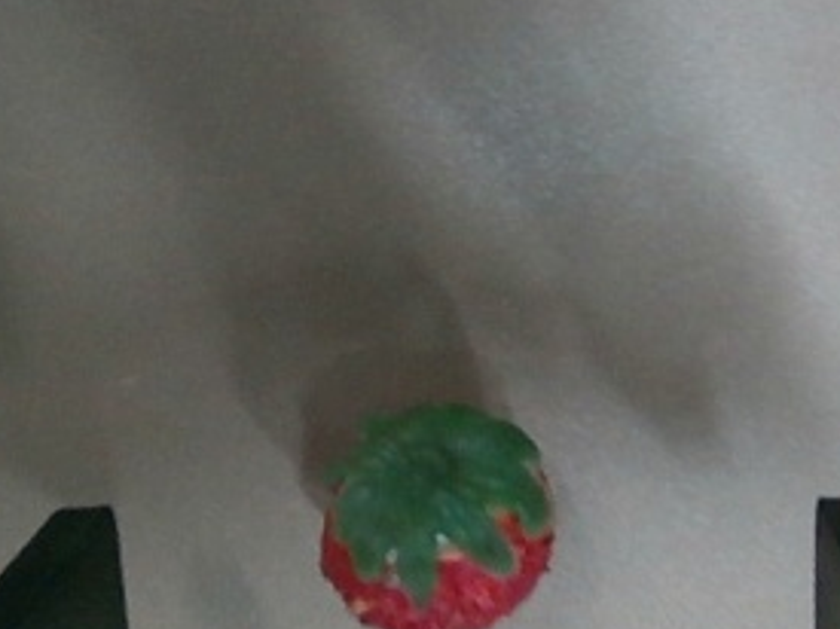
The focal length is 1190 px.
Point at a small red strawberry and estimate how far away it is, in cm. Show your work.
Pixel: (438, 532)
Edge pixels: (325, 523), (551, 523)
Apparent span = 551 - 325 = 226 px
Physical span ~ 3.0 cm
Distance from the camera = focal length * physical span / apparent span = 1190 * 3.0 / 226 = 15.8 cm
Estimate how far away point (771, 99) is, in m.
0.175
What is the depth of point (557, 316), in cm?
17.5
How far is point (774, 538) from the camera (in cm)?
18.4
